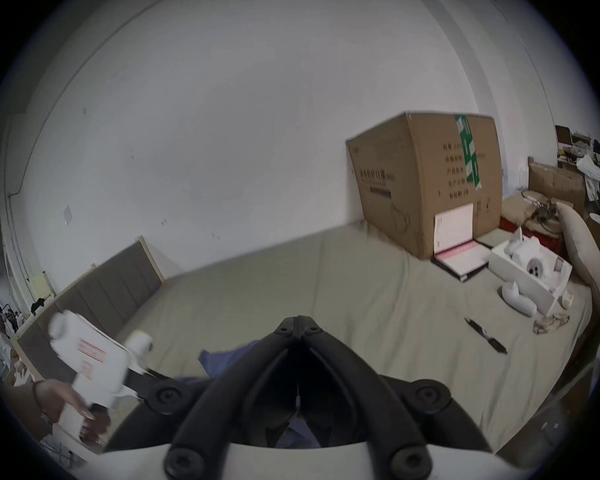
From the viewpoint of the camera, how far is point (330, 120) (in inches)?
36.61

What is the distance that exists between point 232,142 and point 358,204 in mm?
841

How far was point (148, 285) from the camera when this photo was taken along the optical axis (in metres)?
0.99

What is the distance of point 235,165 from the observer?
3.226 ft

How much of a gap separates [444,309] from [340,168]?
90.3cm

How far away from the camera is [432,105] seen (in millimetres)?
871

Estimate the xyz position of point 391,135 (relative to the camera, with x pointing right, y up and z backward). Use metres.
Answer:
(0.311, 0.353, -0.522)

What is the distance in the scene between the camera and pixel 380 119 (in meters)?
0.93

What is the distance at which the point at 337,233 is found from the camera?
3.386 ft

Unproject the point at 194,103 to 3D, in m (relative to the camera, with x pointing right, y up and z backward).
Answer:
(-0.633, 0.834, -0.820)

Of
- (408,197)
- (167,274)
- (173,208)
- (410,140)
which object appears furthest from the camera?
(167,274)

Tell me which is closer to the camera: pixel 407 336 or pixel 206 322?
pixel 407 336

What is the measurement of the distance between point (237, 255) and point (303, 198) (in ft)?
1.82

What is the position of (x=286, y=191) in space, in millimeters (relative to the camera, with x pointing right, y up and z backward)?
(-77, 278, -1057)

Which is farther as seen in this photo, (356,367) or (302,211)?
(302,211)

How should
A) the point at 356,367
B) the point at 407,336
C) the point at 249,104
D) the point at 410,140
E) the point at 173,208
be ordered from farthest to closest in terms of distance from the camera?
1. the point at 173,208
2. the point at 249,104
3. the point at 410,140
4. the point at 407,336
5. the point at 356,367

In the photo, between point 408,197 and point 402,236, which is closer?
point 408,197

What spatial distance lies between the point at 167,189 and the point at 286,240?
856mm

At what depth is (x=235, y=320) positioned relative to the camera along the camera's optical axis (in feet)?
1.83

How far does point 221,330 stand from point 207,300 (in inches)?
10.09

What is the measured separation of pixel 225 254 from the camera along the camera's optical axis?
1156mm

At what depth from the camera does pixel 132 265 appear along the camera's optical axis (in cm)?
88.9

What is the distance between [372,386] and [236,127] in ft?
3.84
